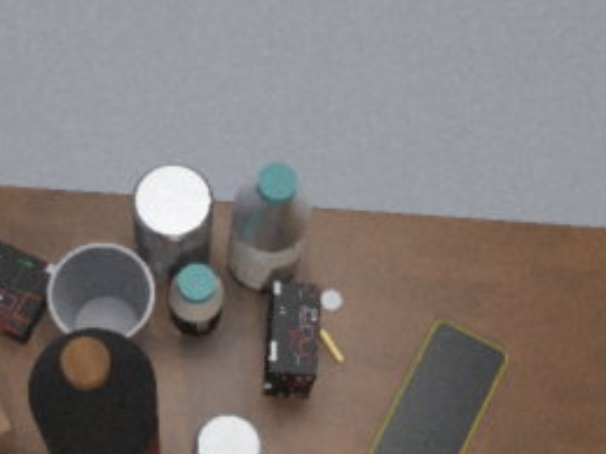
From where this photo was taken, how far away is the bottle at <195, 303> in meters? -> 1.08
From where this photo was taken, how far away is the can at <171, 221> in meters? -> 1.07
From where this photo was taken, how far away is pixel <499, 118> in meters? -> 1.99
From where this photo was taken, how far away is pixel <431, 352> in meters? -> 1.17
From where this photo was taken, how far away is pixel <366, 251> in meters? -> 1.20
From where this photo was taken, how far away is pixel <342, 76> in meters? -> 1.99
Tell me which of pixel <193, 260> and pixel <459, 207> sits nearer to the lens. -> pixel <193, 260>
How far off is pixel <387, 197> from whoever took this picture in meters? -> 1.93
